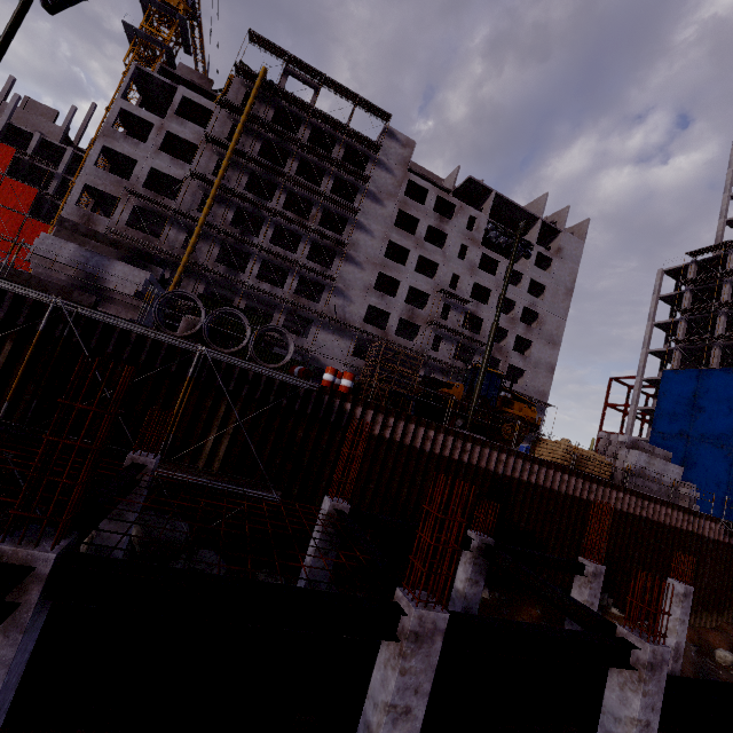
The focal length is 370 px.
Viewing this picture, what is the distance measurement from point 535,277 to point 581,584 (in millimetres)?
43372

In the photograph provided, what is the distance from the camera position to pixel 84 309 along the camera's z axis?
1155cm

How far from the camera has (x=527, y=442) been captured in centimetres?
4719

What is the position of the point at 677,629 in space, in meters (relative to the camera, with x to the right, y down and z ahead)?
(12.00, 10.15, 14.15)

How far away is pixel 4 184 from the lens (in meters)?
48.2

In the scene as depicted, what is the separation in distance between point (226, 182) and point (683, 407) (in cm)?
5500

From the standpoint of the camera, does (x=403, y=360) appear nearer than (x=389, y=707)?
No

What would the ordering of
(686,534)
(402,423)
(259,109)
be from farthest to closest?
(259,109)
(686,534)
(402,423)

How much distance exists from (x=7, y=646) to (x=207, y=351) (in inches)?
387

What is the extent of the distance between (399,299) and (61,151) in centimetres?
5563

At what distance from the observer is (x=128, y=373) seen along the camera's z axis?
4.34 meters

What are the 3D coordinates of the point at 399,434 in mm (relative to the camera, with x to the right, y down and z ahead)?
(1377, 2875, 15461)

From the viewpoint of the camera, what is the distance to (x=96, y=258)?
15.0 meters

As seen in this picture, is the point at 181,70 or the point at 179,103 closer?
the point at 179,103

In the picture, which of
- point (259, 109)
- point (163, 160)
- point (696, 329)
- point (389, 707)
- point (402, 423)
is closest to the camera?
point (389, 707)

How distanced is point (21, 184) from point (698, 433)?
87.9 m

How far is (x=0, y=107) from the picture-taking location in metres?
53.3

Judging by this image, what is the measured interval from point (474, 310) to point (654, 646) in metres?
41.3

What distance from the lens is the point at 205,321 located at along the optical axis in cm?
1365

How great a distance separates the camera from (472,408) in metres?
17.6

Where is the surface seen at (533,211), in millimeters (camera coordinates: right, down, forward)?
(23587, -21966, 51875)

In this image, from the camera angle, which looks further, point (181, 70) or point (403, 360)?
point (181, 70)

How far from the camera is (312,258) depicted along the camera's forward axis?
4494 cm
